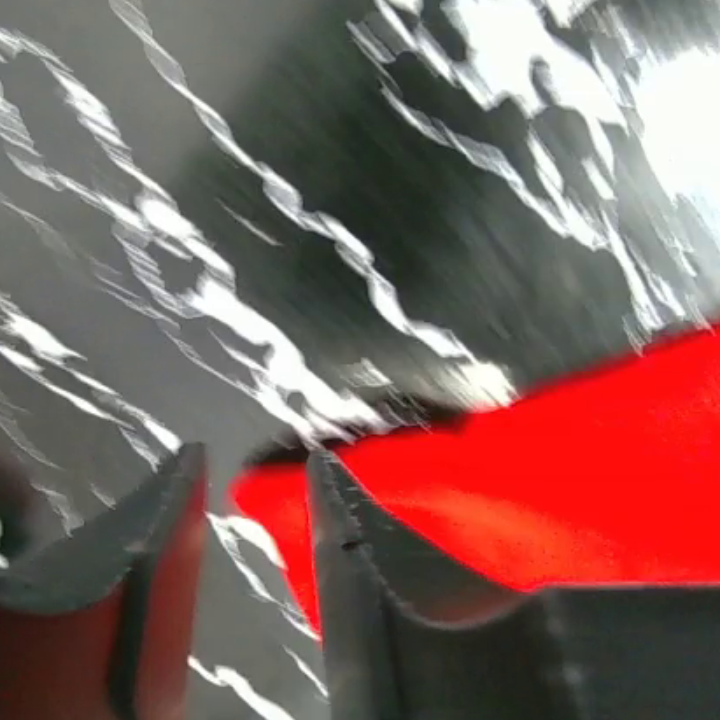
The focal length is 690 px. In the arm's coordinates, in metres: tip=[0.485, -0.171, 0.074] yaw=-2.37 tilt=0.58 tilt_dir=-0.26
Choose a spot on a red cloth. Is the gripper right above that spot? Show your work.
Red cloth: at (670, 466)
Spot straight below the gripper: (320, 378)
Offset right in the image ≈ 0.094 m
Offset up in the image ≈ -0.011 m
Image right, in the arm's axes = (cos(yaw), sin(yaw)) = (cos(-2.37), sin(-2.37)) = (-0.717, -0.697)
Image up, in the arm's axes = (-sin(yaw), cos(yaw)) = (0.697, -0.717)
Move = offset right · image right + offset up · image up = 0.094 · (-0.717, -0.697) + (-0.011) · (0.697, -0.717) = (-0.075, -0.058) m
Target = tip + move = (0.485, -0.171) + (-0.075, -0.058) = (0.410, -0.229) m
Distance to move = √((-0.075)² + (-0.058)²) = 0.095 m
Lined up (within 0.02 m)? 0.095 ≥ 0.02, so no
